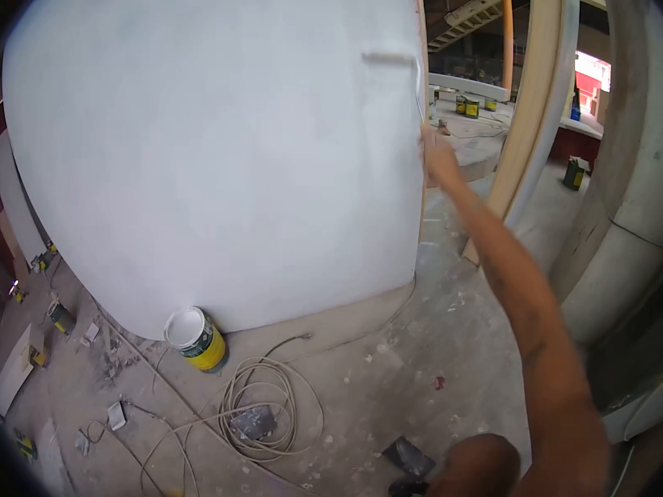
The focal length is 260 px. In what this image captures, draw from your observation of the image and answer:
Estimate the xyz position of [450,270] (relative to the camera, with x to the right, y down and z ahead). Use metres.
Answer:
(0.479, 0.091, 0.944)

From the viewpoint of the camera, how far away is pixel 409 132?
0.539 metres

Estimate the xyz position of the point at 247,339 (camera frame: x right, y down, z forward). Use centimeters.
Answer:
(-30.8, 33.2, 84.9)

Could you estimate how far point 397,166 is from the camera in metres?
0.613

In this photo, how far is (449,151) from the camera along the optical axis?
415 mm

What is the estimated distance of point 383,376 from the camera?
70.6 centimetres

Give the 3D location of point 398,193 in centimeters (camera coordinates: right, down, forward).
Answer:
(18.2, -14.9, 66.7)

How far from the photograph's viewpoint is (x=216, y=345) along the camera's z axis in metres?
0.735

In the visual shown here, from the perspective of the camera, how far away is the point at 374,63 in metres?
0.406

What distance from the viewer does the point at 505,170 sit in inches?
24.79

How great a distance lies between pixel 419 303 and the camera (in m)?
0.863

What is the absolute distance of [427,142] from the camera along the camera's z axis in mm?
425
